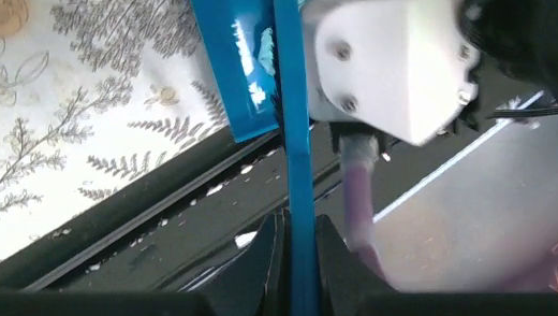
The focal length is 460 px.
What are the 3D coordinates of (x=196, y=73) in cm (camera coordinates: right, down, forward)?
(-4.7, -4.9, 27.1)

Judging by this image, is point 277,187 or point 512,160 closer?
point 277,187

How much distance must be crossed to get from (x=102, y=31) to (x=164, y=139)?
0.071 m

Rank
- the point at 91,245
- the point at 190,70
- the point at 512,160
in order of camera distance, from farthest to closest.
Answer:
the point at 512,160 → the point at 91,245 → the point at 190,70

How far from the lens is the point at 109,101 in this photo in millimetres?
256

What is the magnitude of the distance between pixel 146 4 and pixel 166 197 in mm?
119

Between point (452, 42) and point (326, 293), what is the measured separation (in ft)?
0.399

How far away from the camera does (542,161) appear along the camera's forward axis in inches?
19.96

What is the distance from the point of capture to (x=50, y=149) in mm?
253

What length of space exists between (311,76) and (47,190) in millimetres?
176

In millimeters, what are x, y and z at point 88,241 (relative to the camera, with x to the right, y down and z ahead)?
(-116, 51, 288)

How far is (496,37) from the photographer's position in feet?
0.560

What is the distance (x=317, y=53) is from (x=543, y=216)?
0.542m

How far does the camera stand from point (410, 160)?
0.392 m

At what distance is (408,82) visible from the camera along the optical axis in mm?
150

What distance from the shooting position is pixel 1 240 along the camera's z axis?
0.263 m

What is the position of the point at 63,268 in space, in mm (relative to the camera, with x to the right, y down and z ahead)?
(-131, 67, 289)

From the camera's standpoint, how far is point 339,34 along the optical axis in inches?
5.87

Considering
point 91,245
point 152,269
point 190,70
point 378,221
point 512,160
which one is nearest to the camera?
point 190,70

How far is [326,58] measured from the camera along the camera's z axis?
0.506 ft

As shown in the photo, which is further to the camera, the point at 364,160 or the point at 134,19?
the point at 134,19

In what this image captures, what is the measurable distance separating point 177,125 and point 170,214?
63 mm

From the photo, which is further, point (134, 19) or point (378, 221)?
point (378, 221)
